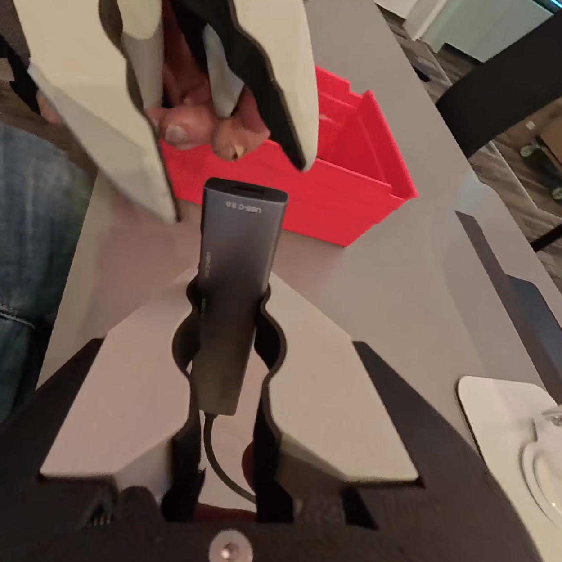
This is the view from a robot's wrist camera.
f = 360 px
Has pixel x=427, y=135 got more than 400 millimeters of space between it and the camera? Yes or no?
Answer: Yes.
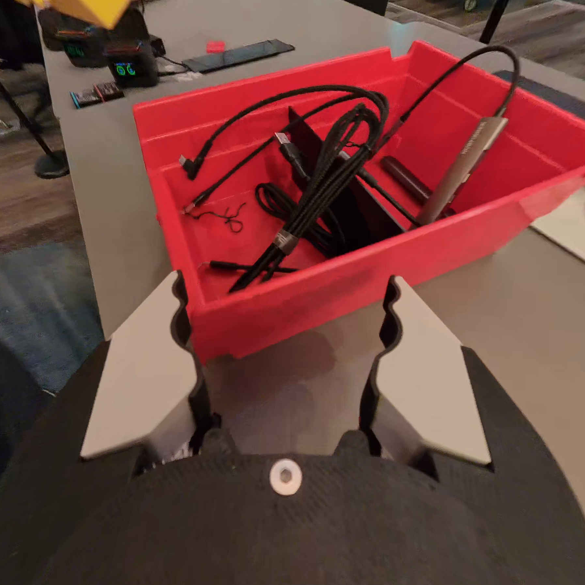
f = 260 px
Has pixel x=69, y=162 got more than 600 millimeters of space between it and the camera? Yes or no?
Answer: No.
